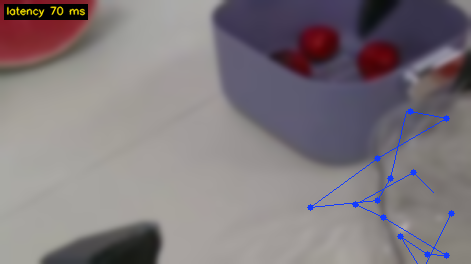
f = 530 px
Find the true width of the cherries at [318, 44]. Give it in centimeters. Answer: 3.2 centimeters
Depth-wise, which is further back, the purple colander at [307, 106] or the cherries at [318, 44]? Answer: the cherries
